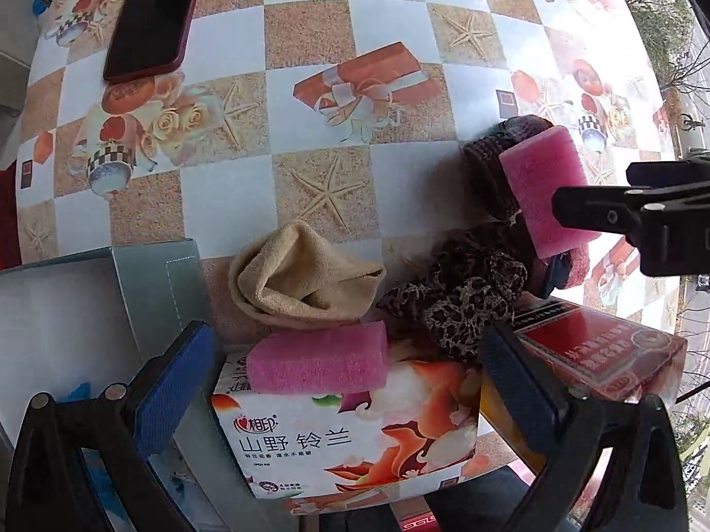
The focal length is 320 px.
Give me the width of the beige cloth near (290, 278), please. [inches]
2.9 inches
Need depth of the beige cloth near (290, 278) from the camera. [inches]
5.7 inches
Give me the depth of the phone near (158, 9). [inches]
6.8 inches
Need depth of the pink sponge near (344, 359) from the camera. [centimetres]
13.7 centimetres
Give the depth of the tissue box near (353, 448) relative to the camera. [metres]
0.147 metres
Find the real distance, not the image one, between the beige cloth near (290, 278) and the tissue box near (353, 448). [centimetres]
10.3 centimetres
